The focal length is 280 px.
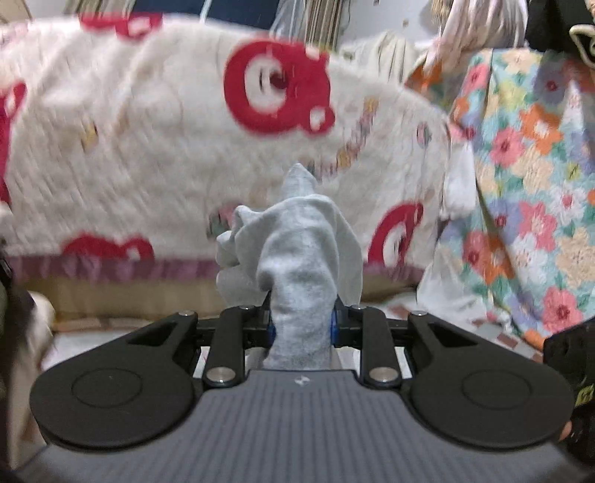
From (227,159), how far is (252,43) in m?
0.24

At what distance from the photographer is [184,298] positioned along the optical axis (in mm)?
481

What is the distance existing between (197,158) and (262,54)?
24.0cm

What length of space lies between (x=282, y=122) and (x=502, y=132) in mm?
697

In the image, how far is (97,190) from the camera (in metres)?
0.33

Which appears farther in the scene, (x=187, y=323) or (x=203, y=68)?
(x=203, y=68)

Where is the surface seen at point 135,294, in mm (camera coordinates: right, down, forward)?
(-295, 107, 426)

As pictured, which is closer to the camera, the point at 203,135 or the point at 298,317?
the point at 298,317

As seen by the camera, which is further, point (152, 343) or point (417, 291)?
point (417, 291)

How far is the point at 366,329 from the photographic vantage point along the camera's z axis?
8.6 cm

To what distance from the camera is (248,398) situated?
54mm

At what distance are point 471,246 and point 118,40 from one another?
1.01 meters

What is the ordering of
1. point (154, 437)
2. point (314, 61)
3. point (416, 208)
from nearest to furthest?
1. point (154, 437)
2. point (314, 61)
3. point (416, 208)

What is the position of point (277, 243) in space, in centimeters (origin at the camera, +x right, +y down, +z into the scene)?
(-1.0, 0.4, 13.3)

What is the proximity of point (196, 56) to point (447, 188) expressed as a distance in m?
0.72

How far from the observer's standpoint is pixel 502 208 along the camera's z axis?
2.164 ft

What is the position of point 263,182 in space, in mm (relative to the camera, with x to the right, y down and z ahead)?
(-61, -90, 462)

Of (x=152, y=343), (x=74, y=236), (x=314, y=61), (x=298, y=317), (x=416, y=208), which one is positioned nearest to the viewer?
(x=152, y=343)

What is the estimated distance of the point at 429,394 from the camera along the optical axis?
2.01 inches

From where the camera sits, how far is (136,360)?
0.06 m

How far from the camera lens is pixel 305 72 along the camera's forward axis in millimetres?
476

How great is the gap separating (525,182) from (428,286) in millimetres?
446

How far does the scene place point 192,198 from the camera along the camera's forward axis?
0.41 m
